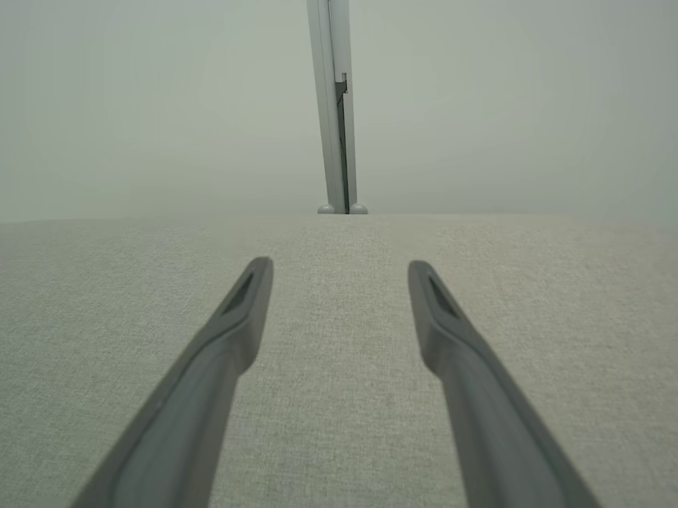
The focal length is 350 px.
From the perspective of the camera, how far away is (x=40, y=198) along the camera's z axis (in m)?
0.881

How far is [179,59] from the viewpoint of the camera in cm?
64.6

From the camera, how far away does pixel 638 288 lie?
0.284 m

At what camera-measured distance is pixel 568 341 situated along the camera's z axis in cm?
24.1

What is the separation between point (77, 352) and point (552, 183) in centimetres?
76.1

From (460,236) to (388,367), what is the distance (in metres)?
0.201

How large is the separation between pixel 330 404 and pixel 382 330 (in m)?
0.070

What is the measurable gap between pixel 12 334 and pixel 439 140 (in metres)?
0.661

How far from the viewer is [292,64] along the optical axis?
0.619 metres

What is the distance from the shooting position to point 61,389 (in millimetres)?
239

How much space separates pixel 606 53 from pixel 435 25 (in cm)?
28.2

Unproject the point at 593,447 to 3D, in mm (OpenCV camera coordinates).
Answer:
(139, 106, 182)

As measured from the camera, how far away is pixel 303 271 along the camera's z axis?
0.334 m

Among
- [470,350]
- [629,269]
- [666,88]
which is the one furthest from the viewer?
[666,88]

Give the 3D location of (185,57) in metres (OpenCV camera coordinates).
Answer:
(-0.290, -0.372, 0.643)

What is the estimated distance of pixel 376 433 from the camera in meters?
0.196

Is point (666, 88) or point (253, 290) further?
point (666, 88)

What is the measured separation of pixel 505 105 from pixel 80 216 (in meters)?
1.013

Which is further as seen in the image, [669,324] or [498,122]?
[498,122]

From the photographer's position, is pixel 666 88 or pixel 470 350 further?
pixel 666 88

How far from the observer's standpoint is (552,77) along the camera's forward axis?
1.854 feet

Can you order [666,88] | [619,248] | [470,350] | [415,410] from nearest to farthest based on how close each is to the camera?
[470,350]
[415,410]
[619,248]
[666,88]

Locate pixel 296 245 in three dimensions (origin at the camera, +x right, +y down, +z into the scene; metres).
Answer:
(-0.046, -0.010, 0.381)
